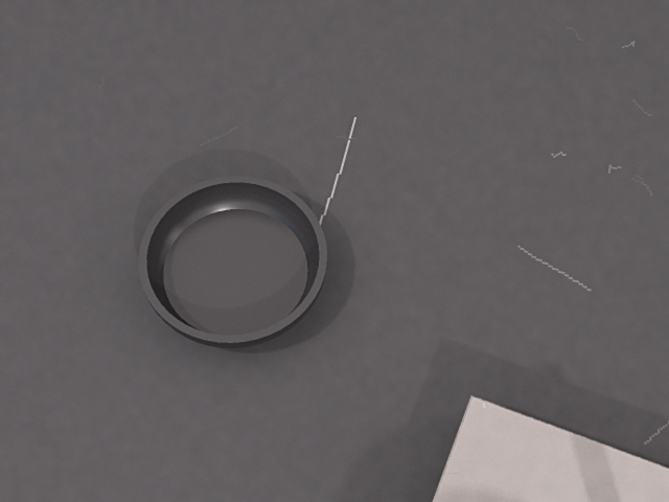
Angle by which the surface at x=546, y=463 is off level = 0 deg
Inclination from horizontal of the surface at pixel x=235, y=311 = 0 deg
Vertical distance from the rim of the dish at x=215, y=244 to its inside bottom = 1 centimeter
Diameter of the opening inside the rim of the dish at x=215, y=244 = 5 centimeters
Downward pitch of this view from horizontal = 62 deg
